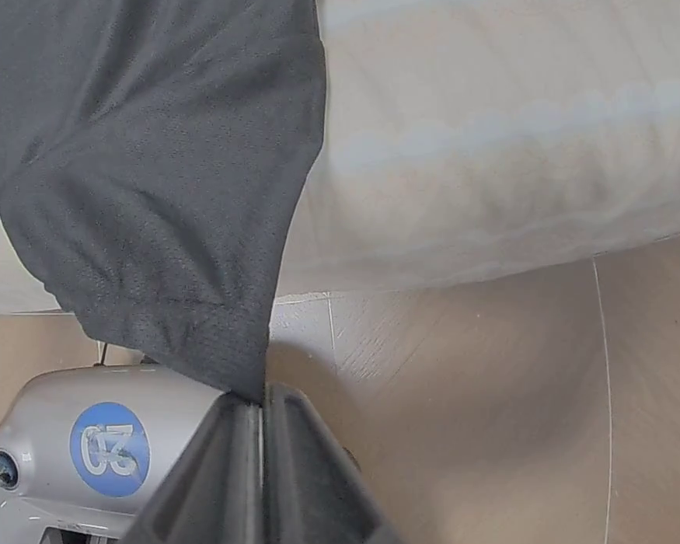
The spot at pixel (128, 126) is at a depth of 6.8 inches.
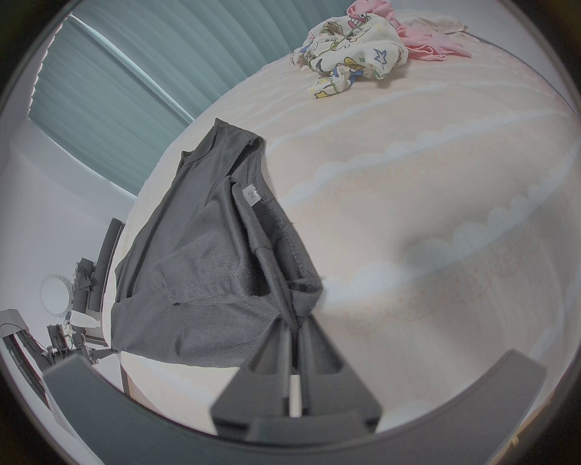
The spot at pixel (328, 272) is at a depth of 3.3 inches.
